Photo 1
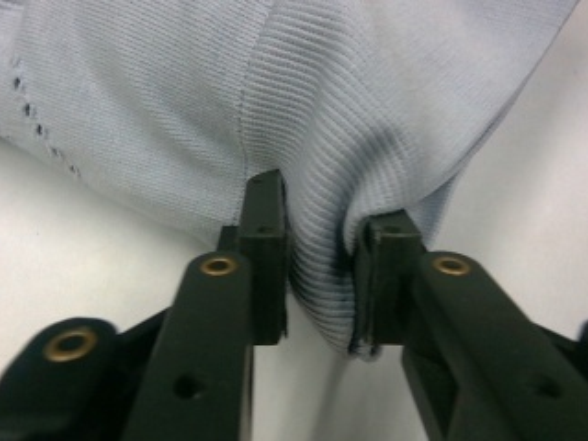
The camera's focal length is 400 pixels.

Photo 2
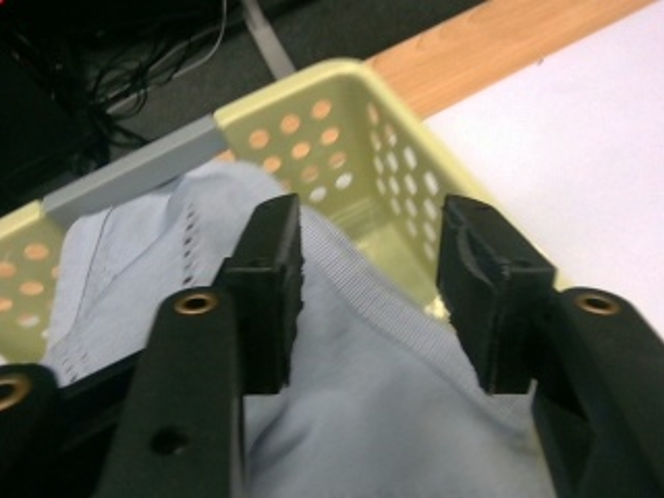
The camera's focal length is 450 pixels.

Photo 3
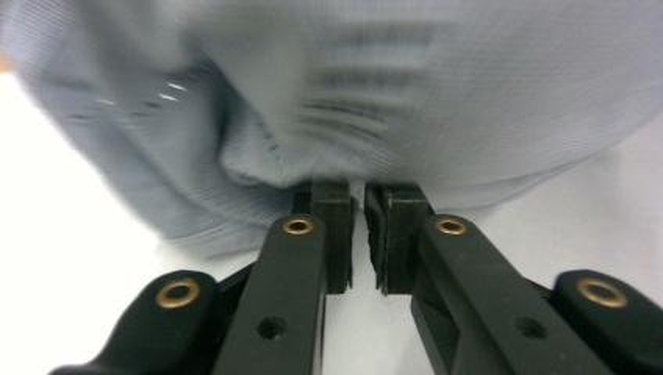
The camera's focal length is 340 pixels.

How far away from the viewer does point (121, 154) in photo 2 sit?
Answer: 1351 millimeters
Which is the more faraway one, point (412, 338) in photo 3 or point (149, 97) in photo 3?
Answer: point (412, 338) in photo 3
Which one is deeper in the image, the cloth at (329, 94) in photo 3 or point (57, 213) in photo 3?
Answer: point (57, 213) in photo 3
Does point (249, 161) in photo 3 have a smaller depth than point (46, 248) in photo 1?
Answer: yes
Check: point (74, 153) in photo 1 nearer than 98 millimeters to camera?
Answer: no
